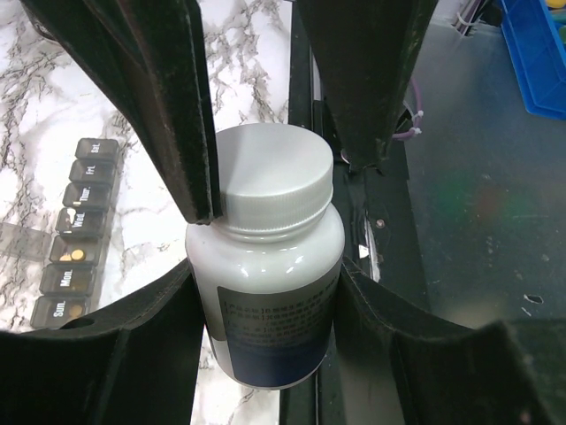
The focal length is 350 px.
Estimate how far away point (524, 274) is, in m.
0.411
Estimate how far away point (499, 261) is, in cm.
41.3
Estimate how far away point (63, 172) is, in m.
0.369
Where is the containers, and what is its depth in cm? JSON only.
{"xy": [74, 235], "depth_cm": 31.7}
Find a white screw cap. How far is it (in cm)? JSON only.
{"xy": [274, 173], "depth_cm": 8.6}
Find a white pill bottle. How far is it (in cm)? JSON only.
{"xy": [264, 293], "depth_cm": 9.2}
